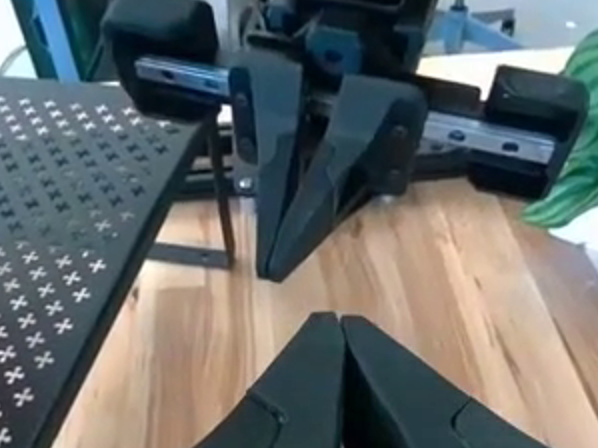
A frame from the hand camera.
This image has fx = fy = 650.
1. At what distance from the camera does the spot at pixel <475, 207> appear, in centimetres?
49.9 centimetres
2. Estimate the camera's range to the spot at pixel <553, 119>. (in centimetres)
23.7 centimetres
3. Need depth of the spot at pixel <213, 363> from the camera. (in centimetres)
40.1 centimetres
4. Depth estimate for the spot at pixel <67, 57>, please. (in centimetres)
149.3 centimetres
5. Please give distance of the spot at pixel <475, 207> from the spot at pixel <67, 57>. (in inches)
49.5 inches
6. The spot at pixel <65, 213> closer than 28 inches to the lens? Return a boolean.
true
